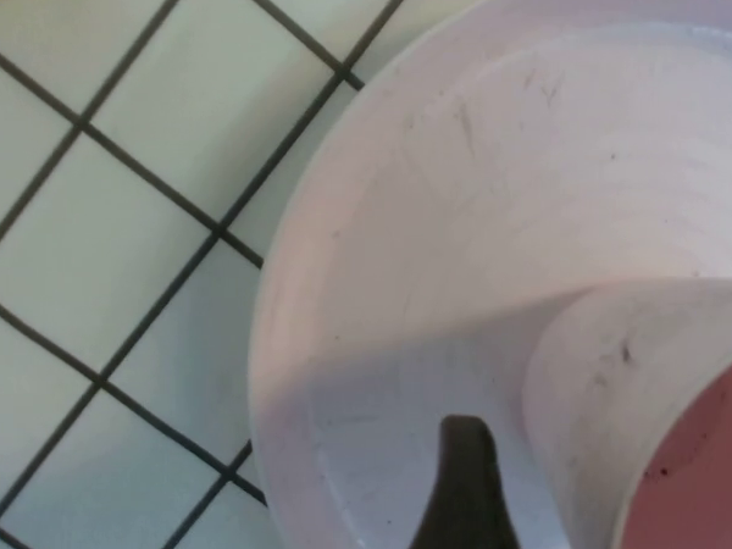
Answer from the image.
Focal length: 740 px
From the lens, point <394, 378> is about 7.5 inches away.
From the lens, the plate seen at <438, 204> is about 7.3 inches away.
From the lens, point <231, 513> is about 7.9 inches away.
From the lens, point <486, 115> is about 7.2 inches away.
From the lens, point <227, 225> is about 7.5 inches away.
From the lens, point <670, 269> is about 7.5 inches away.
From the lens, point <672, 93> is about 7.3 inches away.
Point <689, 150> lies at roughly 7.4 inches from the camera.
